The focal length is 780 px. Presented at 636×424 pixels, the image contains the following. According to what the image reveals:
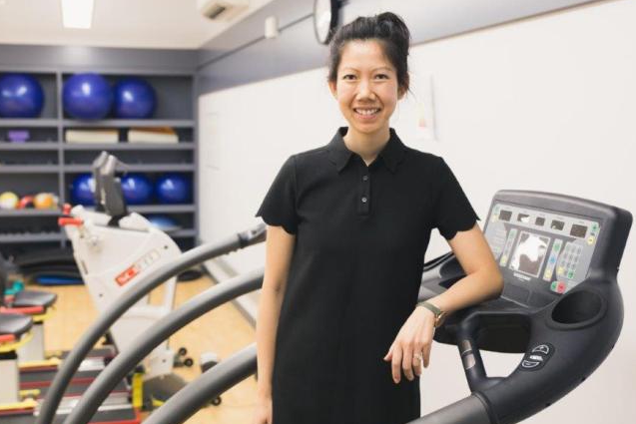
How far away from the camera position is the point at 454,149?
9.68ft

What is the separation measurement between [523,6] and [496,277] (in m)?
1.26

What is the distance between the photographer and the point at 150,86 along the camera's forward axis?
26.8 feet

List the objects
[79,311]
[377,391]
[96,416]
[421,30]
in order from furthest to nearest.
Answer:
[79,311], [96,416], [421,30], [377,391]

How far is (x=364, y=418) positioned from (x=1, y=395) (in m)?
3.04

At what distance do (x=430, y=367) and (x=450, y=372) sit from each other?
183mm

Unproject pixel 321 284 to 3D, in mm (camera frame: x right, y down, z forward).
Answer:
(8, 144, 1543)

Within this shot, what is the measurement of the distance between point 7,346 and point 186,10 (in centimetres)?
498

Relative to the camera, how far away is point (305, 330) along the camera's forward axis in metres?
1.57

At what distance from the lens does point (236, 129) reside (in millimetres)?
6310

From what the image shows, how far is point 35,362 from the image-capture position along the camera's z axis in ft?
15.6

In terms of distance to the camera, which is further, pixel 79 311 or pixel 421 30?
pixel 79 311

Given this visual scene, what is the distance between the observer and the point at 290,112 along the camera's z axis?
15.8 ft

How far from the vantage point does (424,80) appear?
3.12 m

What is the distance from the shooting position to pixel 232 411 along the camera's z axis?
415cm

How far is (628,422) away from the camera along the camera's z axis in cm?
206

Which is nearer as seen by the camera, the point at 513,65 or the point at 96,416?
the point at 513,65

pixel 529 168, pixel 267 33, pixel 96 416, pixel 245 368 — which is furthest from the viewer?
pixel 267 33

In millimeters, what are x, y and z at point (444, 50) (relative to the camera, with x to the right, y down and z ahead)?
(487, -622, 2999)

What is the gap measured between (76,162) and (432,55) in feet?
19.3

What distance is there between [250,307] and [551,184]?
375cm

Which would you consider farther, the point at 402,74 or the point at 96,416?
the point at 96,416

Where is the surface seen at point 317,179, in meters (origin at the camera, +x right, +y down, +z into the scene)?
(0.00, -0.07, 1.55)
